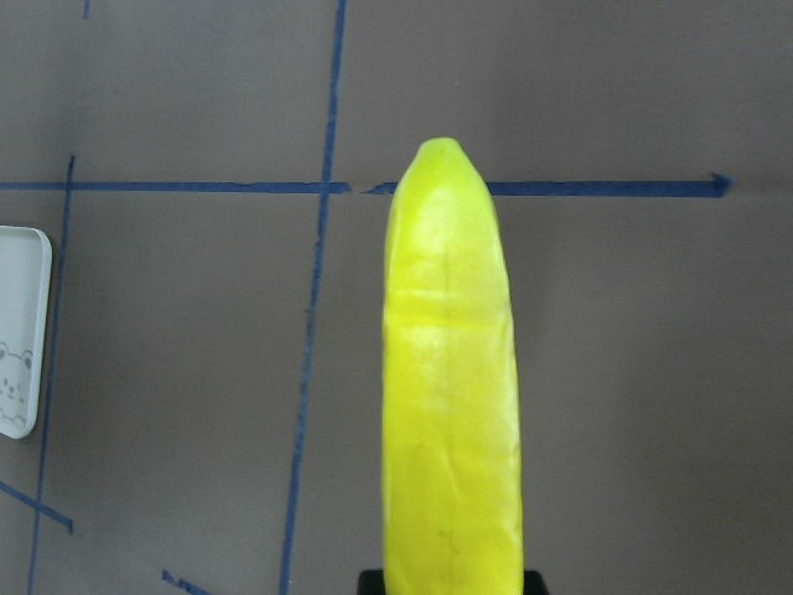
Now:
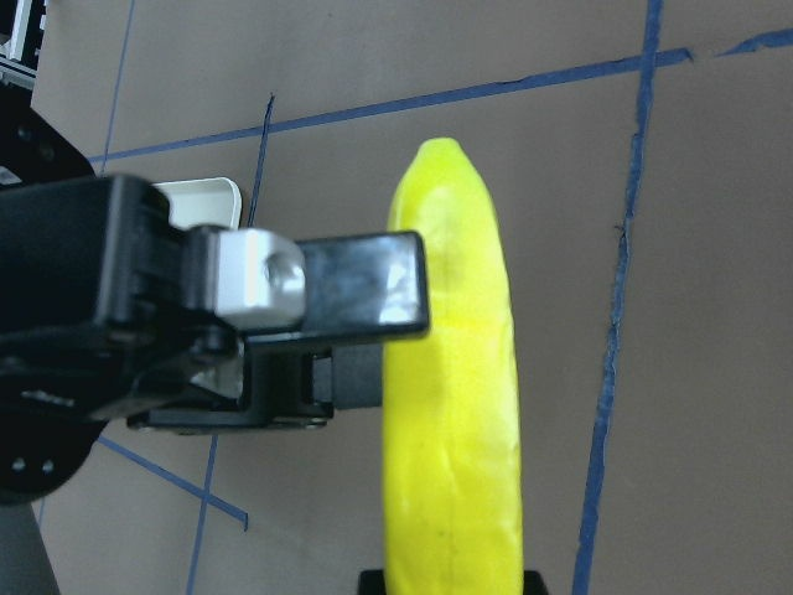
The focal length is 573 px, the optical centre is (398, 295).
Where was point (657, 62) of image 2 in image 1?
[329, 190]
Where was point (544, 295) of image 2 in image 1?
[264, 357]
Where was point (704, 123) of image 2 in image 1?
[355, 242]
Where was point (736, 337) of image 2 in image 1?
[368, 398]
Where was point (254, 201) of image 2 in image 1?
[63, 251]
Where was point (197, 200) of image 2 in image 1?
[11, 246]
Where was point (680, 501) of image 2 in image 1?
[338, 507]
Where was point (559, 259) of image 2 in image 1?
[273, 331]
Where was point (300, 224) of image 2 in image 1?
[99, 278]
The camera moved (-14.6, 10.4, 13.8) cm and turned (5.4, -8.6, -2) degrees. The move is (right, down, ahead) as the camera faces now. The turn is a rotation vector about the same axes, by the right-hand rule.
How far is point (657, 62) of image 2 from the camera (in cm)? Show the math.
Match in image 1: (329, 190)
Lens distortion: small
With the camera's turn undone = (329, 190) rotated by (-5.4, 8.6, 2) degrees = (418, 245)
Parallax in x = 418 − 657 = -239 px
Pixels from centre = 418 − 398 = 20 px
Depth = (focal length × move right − pixels from centre × move ahead) / parallax = (573 × (-14.6) − 20 × 13.8) / (-239) = (-8365.8 − 276) / (-239) = -8641.8 / (-239) = 36.2 cm
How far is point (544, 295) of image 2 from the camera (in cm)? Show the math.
Match in image 1: (264, 357)
Lens distortion: small
With the camera's turn undone = (264, 357) rotated by (-5.4, 8.6, 2) degrees = (348, 407)
Parallax in x = 348 − 544 = -196 px
Pixels from centre = 348 − 398 = -50 px
Depth = (focal length × move right − pixels from centre × move ahead) / parallax = (573 × (-14.6) − (-50) × 13.8) / (-196) = (-8365.8 − (-690)) / (-196) = -7675.8 / (-196) = 39.2 cm
